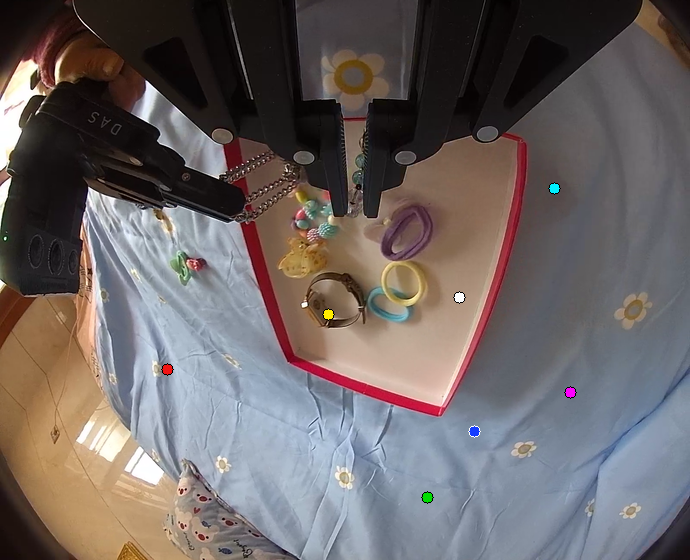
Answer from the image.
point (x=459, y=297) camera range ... 20.3 cm
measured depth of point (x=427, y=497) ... 34.2 cm
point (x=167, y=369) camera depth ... 57.0 cm
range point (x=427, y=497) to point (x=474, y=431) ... 16.2 cm
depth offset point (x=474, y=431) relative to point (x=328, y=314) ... 7.2 cm
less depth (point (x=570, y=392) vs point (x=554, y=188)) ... Point (x=554, y=188)
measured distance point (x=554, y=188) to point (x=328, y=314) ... 23.6 cm
